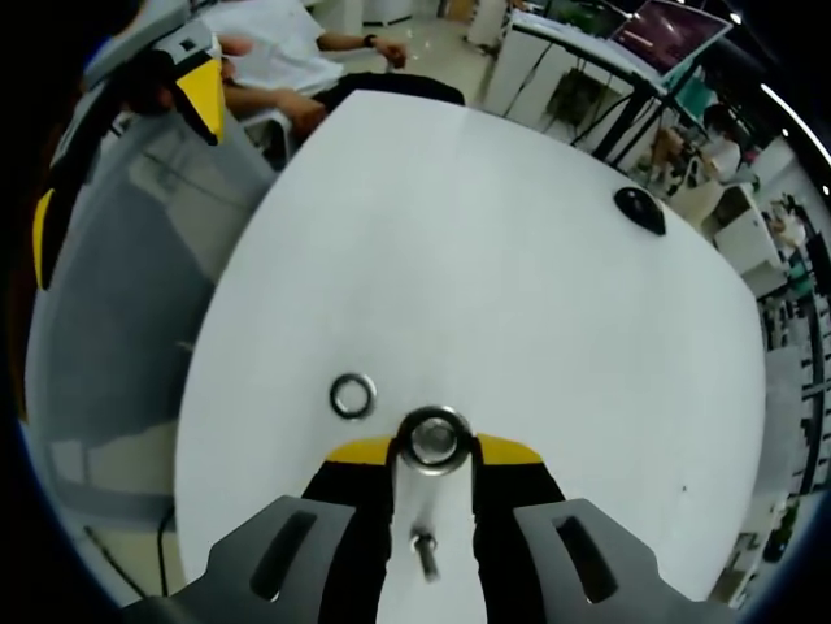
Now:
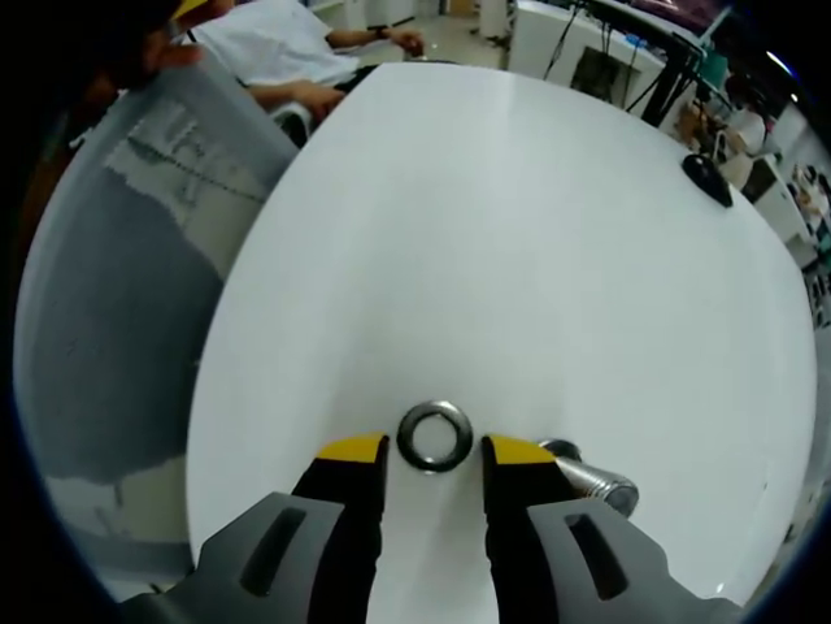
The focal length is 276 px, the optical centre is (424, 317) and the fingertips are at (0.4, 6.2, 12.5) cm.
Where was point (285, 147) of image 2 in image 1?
[267, 174]
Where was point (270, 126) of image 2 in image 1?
[256, 156]
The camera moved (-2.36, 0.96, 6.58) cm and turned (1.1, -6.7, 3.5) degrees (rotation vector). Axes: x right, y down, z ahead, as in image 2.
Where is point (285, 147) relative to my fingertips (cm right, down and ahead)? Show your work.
Same point in image 1: (267, 174)
Lens distortion: too large to triangulate
Depth by eye ≈ 18.5 cm
Right of the camera ≈ -12.2 cm
Down from the camera ≈ -14.9 cm
Offset = (right, down, depth) − fingertips = (-12.2, -14.9, 18.5) − (0.4, 6.2, 12.5) = (-12.6, -21.1, 6.0) cm
Between the fingers? no
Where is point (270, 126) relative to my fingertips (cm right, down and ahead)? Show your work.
Same point in image 1: (256, 156)
Lens distortion: too large to triangulate
Depth by eye ≈ 16.5 cm
Right of the camera ≈ -13.0 cm
Down from the camera ≈ -16.2 cm
Offset = (right, down, depth) − fingertips = (-13.0, -16.2, 16.5) − (0.4, 6.2, 12.5) = (-13.4, -22.4, 4.0) cm
Between the fingers? no
